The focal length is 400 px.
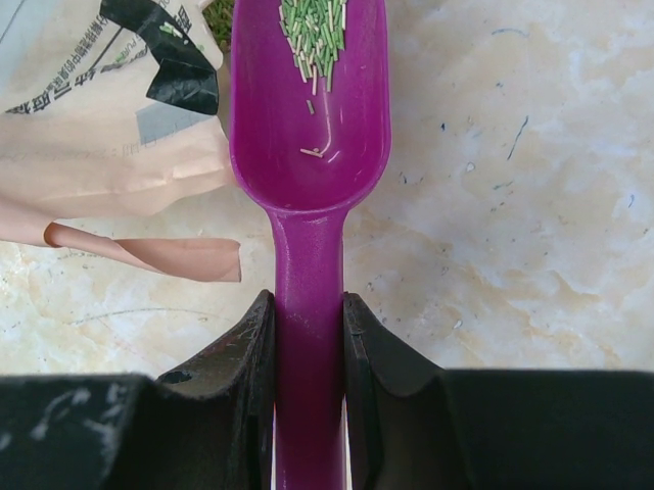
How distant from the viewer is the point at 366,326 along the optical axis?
109mm

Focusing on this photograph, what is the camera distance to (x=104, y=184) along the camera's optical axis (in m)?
0.152

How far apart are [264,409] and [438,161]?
0.165m

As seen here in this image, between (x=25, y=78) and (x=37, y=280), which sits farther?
(x=37, y=280)

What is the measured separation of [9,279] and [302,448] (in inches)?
8.90

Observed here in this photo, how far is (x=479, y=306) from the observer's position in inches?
8.42

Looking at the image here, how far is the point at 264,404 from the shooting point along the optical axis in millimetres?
91

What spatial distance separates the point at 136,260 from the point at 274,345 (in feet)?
0.191

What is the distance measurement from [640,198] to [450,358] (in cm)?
12.8

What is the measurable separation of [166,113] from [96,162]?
0.034m

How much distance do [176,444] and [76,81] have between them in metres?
0.199

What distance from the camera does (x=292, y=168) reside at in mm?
154

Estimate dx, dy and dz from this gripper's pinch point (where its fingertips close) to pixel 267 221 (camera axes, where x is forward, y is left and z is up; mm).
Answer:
(75, 30, 35)

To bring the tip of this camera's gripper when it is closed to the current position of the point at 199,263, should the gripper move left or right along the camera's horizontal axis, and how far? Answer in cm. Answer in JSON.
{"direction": "left", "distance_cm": 3.9}

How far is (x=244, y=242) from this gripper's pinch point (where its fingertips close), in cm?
9.1

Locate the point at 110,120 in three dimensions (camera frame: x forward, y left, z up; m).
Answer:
(0.172, 0.093, 0.055)

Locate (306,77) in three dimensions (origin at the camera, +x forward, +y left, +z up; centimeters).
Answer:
(15.7, 0.8, 6.7)

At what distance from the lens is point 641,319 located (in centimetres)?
20.5

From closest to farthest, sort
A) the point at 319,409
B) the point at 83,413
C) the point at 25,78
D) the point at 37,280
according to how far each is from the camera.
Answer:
the point at 83,413
the point at 319,409
the point at 25,78
the point at 37,280

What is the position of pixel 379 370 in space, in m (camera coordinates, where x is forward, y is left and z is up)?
(0.080, -0.010, -0.024)

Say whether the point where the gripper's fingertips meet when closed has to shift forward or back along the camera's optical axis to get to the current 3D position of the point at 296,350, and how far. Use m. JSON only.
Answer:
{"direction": "back", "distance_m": 0.026}

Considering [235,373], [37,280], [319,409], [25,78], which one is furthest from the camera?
[37,280]

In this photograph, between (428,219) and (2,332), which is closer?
(428,219)

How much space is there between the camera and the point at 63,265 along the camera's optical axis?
0.240m

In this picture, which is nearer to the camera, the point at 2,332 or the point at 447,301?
the point at 447,301

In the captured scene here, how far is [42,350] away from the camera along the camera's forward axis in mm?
244

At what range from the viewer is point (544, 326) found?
21.1 centimetres
